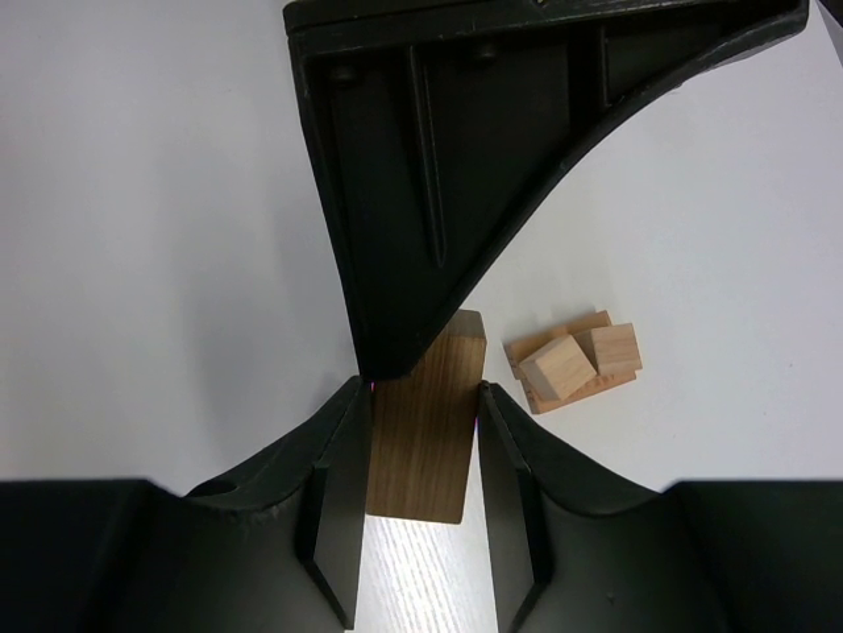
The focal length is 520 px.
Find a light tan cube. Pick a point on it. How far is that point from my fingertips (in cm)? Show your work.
Where the fingertips would meet: pixel (421, 398), depth ≈ 14.9 cm
Light tan cube: pixel (557, 369), depth ≈ 31.0 cm
Ahead = object depth - fingertip depth = 31.0 - 14.9 = 16.1 cm
Right of the fingertips ≈ 7.8 cm
Down from the fingertips ≈ 0.7 cm
Distance = sqrt(ahead^2 + right^2 + down^2) = sqrt(16.1^2 + 7.8^2 + 0.7^2) = 17.9 cm
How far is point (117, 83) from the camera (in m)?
0.334
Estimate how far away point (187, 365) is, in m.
0.312
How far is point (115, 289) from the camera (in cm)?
31.2
